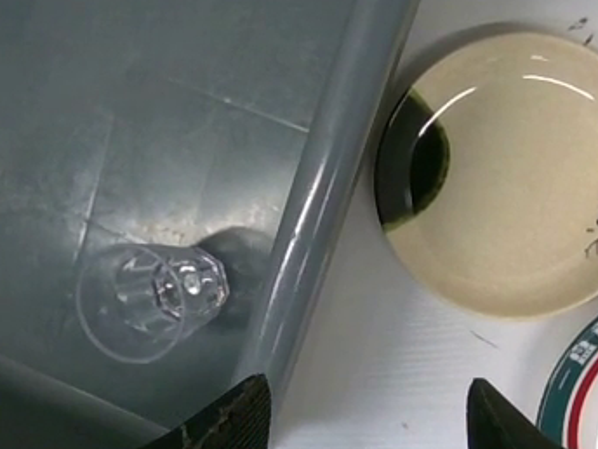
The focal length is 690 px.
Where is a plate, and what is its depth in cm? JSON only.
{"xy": [518, 176], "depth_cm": 37.5}
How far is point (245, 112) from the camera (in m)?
0.398
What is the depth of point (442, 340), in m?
0.403
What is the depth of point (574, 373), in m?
0.376
